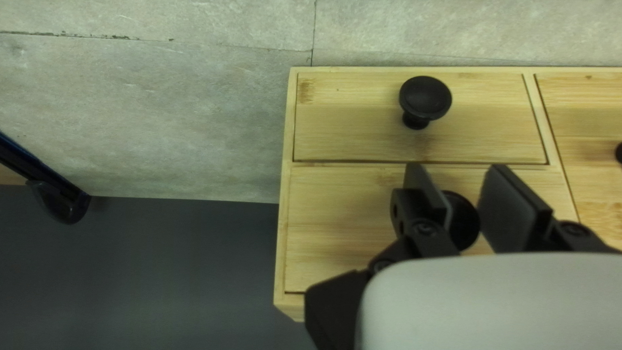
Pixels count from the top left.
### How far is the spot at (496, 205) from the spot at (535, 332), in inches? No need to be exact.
A string stretched from the spot at (496, 205) to the spot at (535, 332) would measure 3 in.

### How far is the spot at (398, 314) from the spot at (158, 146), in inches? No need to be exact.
A string stretched from the spot at (398, 314) to the spot at (158, 146) would measure 14 in.

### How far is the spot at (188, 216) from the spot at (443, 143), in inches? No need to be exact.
A string stretched from the spot at (188, 216) to the spot at (443, 143) would measure 16 in.

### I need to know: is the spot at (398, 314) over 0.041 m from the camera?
yes

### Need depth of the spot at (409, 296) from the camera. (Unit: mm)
The range from the camera to the spot at (409, 296) is 73 mm.

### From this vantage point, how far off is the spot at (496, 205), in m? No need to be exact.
From the viewpoint of this photo, the spot at (496, 205) is 0.14 m away.

